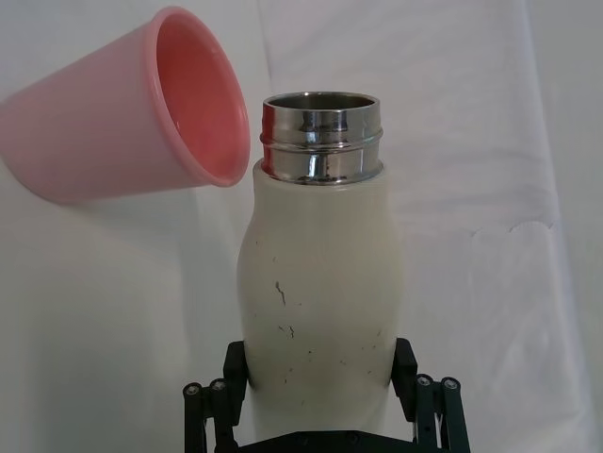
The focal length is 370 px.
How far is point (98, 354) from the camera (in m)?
0.173
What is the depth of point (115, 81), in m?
0.119
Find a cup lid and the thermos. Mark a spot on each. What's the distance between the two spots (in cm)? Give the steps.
Cup lid: pixel (122, 124), depth ≈ 12.1 cm
Thermos: pixel (321, 303), depth ≈ 12.2 cm
Gap in the image plane ≈ 8.8 cm
Depth gap = 12.2 − 12.1 = 0.1 cm
Straight-line distance = √(gap in the image plane² + depth gap²) = √(8.8² + 0.1²) = 8.8 cm
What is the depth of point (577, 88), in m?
0.397
